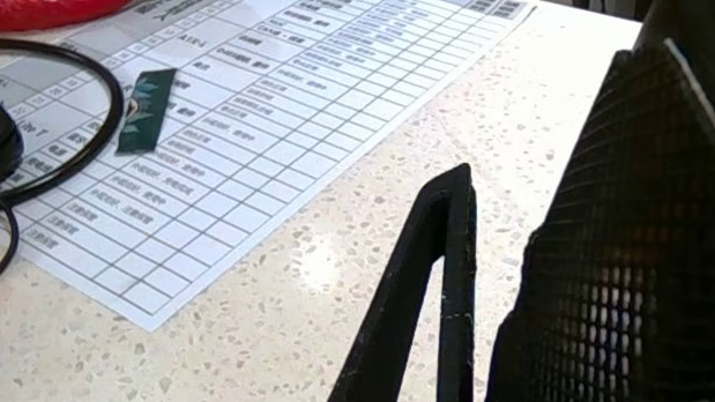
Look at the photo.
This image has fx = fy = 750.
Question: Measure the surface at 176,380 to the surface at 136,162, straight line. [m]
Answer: 0.127

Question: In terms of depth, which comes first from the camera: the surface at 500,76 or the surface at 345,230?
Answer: surface at 345,230

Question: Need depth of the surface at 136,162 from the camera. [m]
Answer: 0.354

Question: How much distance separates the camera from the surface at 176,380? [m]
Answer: 0.259

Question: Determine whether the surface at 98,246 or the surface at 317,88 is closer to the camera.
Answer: surface at 98,246

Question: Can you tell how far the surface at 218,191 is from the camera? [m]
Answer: 0.335

